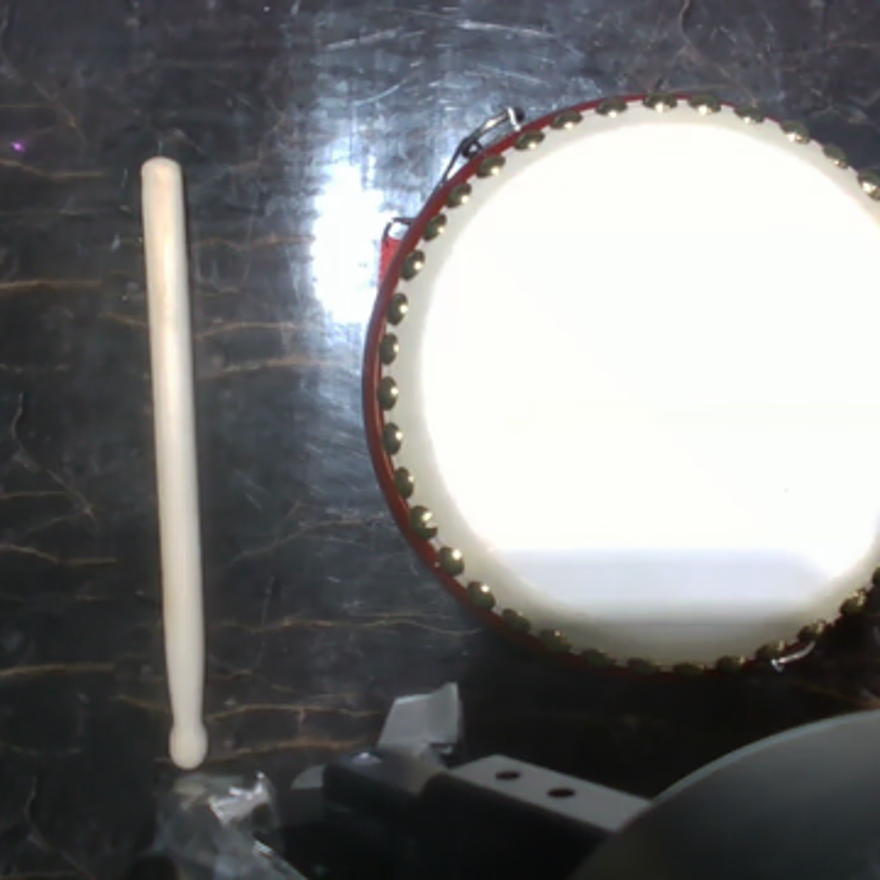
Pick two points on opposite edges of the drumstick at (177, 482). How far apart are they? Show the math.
Real size ≈ 23.0 cm
Edges: (161, 159), (192, 767)
Size in pixels = √((192 − 161)² + (767 − 159)²) = 609 px
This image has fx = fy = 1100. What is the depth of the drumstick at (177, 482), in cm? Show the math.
Distance from the camera = focal length × real size ÷ size in pixels = 1100 × 23.0 ÷ 609 = 41.5 cm
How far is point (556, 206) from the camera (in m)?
0.31
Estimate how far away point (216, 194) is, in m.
0.42
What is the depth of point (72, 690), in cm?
42.7
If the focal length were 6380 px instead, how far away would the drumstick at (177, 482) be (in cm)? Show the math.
Distance from the camera = focal length × real size ÷ size in pixels = 6380 × 23.0 ÷ 609 = 241.0 cm
